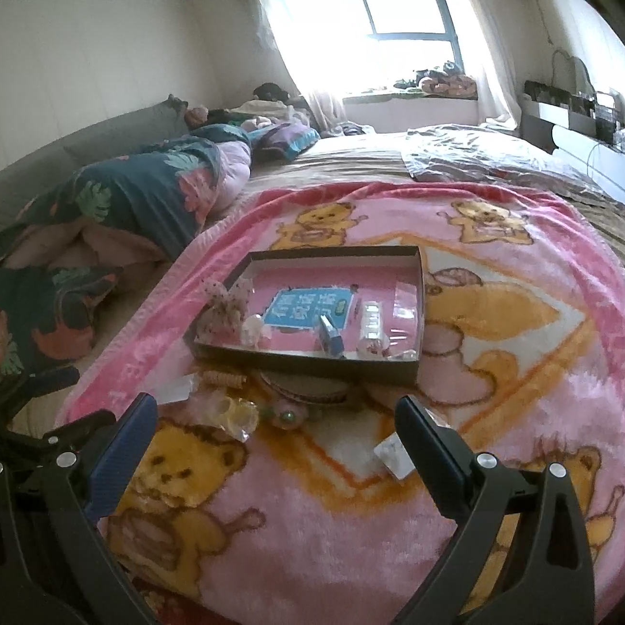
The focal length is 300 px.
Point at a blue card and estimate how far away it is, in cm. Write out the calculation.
Position in the image: (298, 309)
Edges: (268, 307), (349, 308)
Size in pixels = √((349 − 268)² + (308 − 307)²) = 81 px
Physical size ≈ 12.1 cm
Depth = focal length × physical size ÷ size in pixels = 300 × 12.1 ÷ 81 = 44.8 cm
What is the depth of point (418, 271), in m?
0.394
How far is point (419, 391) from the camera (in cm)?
27.6
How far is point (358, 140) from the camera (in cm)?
132.6
